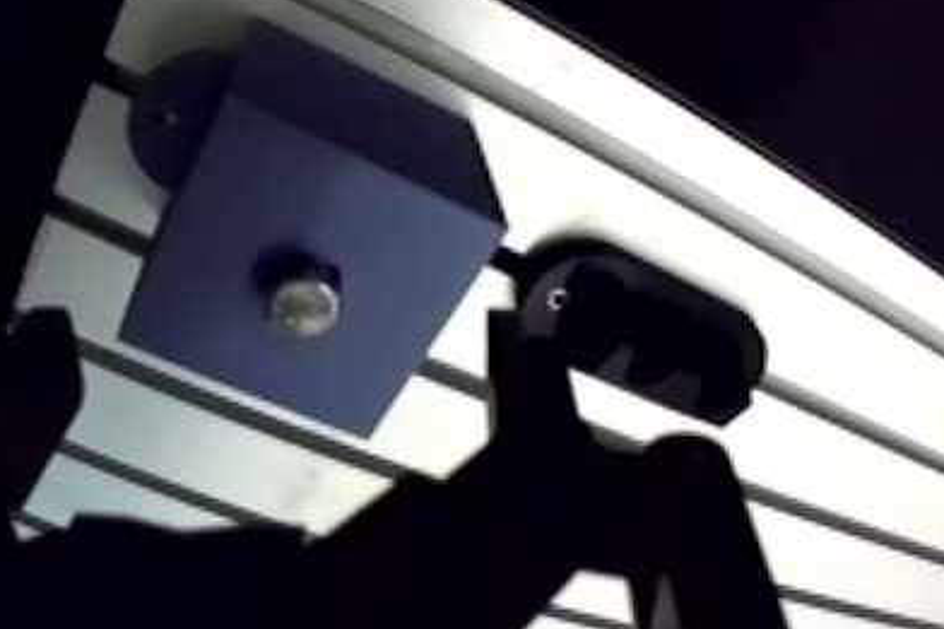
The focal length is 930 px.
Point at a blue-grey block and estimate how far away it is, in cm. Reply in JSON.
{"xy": [335, 167], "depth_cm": 21.3}
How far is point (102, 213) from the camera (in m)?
0.288
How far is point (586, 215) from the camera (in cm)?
30.4
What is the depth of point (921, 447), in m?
0.385
